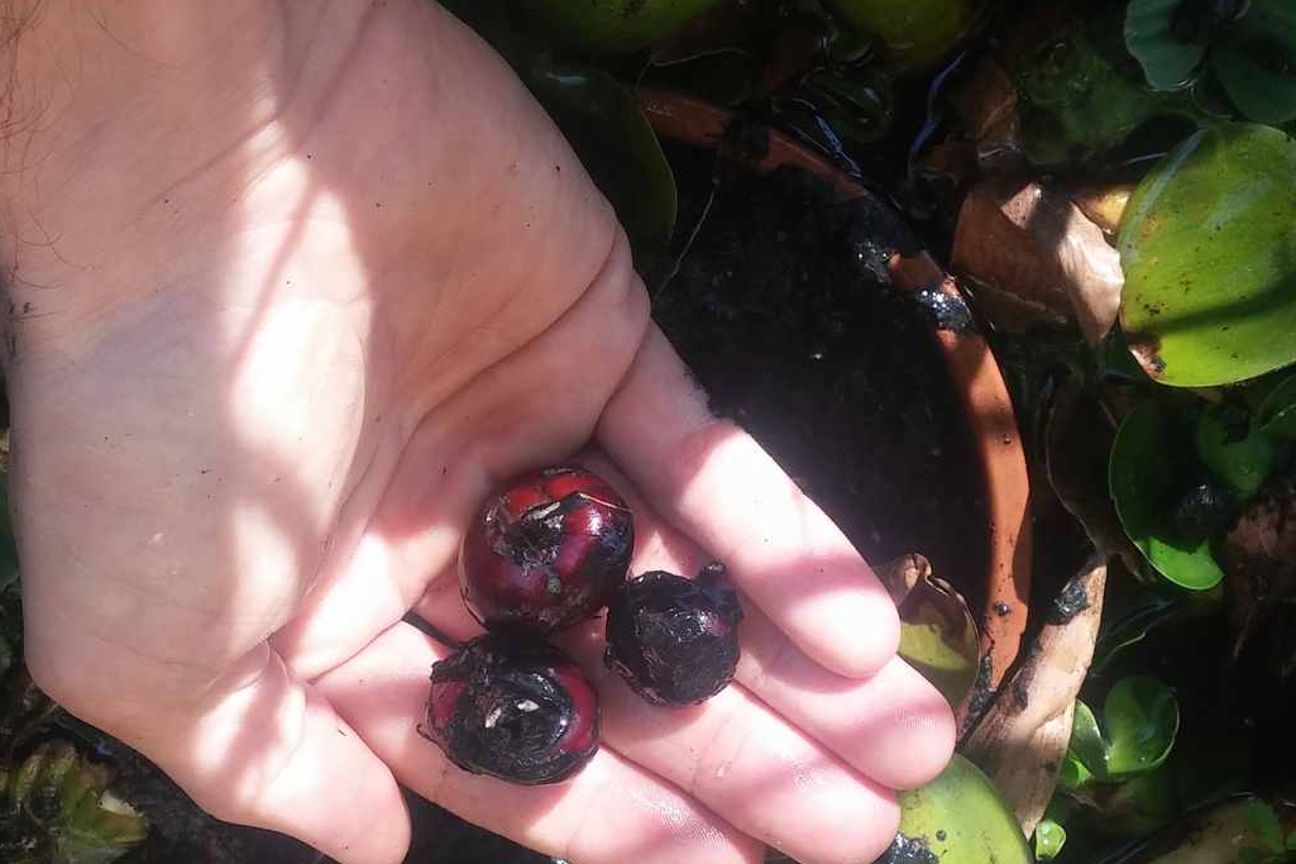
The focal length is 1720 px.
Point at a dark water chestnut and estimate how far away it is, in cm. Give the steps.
Location: (512, 709)
Edge pixels: (434, 683), (596, 736)
Span in the image = sqrt((596 - 434)^2 + (736 - 683)^2) = 170 px
Real span ≈ 3.0 cm
Depth = focal length * real span / span in the image = 1720 * 3.0 / 170 = 30.4 cm
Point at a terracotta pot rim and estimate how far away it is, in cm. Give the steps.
Location: (955, 362)
Edge pixels: (682, 94), (1026, 625)
Span in the image = sqrt((1026 - 682)^2 + (625 - 94)^2) = 633 px
Real span ≈ 11.7 cm
Depth = focal length * real span / span in the image = 1720 * 11.7 / 633 = 31.8 cm
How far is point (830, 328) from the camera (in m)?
0.336
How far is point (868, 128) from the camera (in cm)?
33.1
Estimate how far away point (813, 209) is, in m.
0.329
